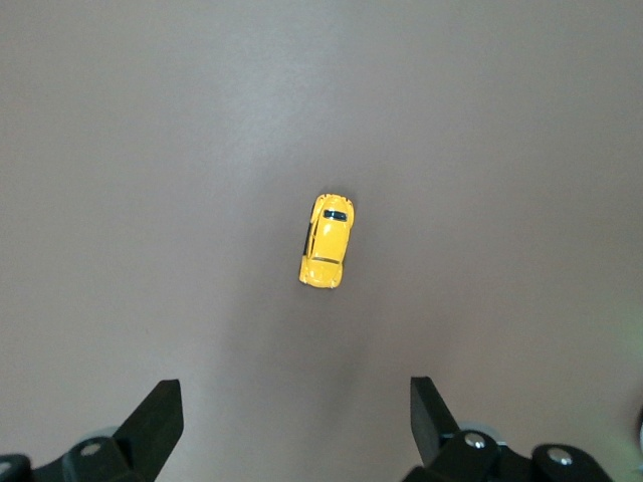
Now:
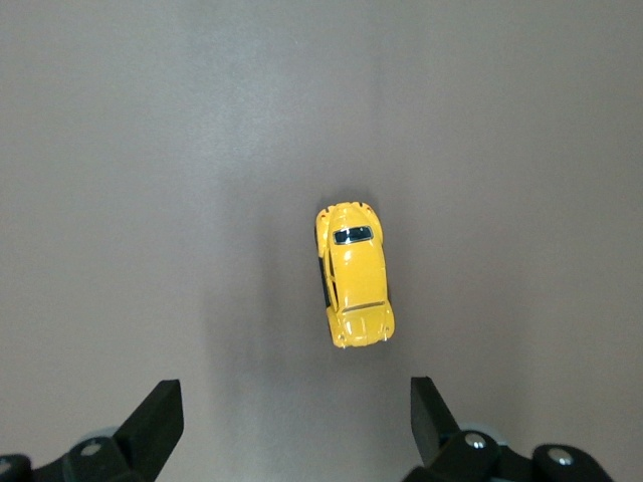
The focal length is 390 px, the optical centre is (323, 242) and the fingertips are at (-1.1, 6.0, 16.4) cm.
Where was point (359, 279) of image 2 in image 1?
[329, 243]
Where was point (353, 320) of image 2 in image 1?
[316, 267]
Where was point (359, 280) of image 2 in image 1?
[328, 244]
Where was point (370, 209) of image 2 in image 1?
[351, 204]
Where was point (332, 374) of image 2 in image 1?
[292, 301]
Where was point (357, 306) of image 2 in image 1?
[321, 258]
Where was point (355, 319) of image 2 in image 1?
[317, 267]
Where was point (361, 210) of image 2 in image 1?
[345, 203]
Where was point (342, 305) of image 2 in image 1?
[313, 255]
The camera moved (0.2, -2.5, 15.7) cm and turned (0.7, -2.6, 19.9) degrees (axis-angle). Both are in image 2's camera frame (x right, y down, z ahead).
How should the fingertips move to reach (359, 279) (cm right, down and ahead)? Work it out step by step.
Match in image 1: (329, 243)
Lens distortion: small
Corrected for the turn = (329, 243) rotated by (-0.7, 2.6, -19.9) degrees = (347, 243)
Parallax in y = 243 − 279 = -36 px
Pixels from centre = 243 − 242 = 1 px
Depth = (focal length × move down − pixels from centre × move ahead) / parallax = (390 × (-2.5) − 1 × 15.7) / (-36) = (-975 − 15.7) / (-36) = -990.7 / (-36) = 27.5 cm
Right of the camera = (x − centre x) × depth / focal length = (359 − 323) × 27.5 / 390 = 2.5 cm
Down from the camera = (y − centre y) × depth / focal length = (279 − 242) × 27.5 / 390 = 2.6 cm
Offset = (right, down, depth) − fingertips = (2.5, 2.6, 27.5) − (-1.1, 6.0, 16.4) = (3.6, -3.4, 11.1) cm
Between the fingers? no
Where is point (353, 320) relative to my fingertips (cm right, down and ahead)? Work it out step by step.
Match in image 1: (316, 267)
Lens distortion: small
Corrected for the turn = (316, 267) rotated by (-0.7, 2.6, -19.9) degrees = (343, 270)
Parallax in y = 270 − 320 = -50 px
Pixels from centre = 270 − 242 = 28 px
Depth = (focal length × move down − pixels from centre × move ahead) / parallax = (390 × (-2.5) − 28 × 15.7) / (-50) = (-975 − 439.6) / (-50) = -1414.6 / (-50) = 28.3 cm
Right of the camera = (x − centre x) × depth / focal length = (353 − 323) × 28.3 / 390 = 2.2 cm
Down from the camera = (y − centre y) × depth / focal length = (320 − 242) × 28.3 / 390 = 5.7 cm
Offset = (right, down, depth) − fingertips = (2.2, 5.7, 28.3) − (-1.1, 6.0, 16.4) = (3.3, -0.3, 11.9) cm
Between the fingers? no
